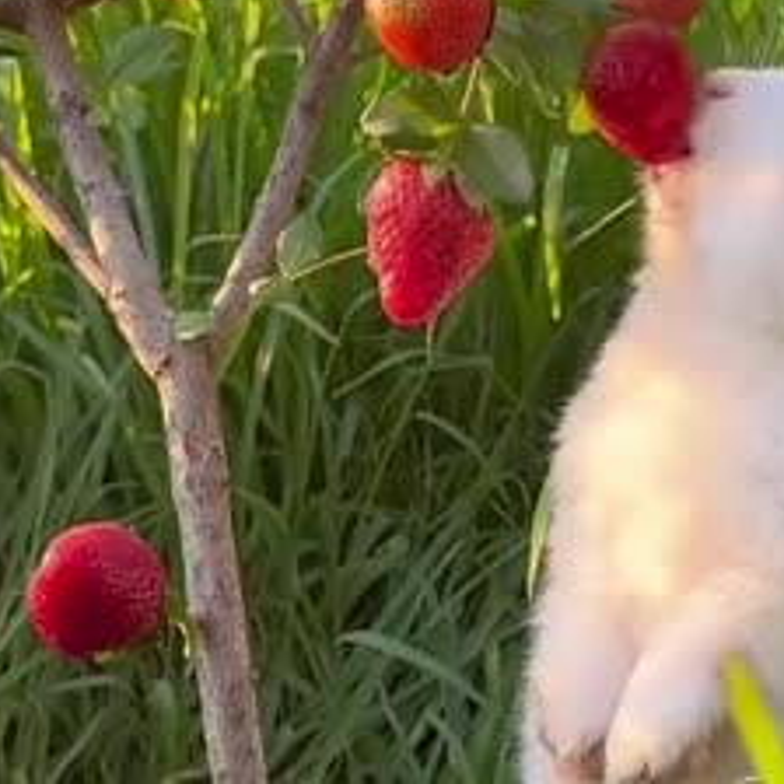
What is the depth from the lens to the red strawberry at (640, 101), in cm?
110.2
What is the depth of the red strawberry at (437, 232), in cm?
106.1
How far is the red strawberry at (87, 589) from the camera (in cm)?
105.8
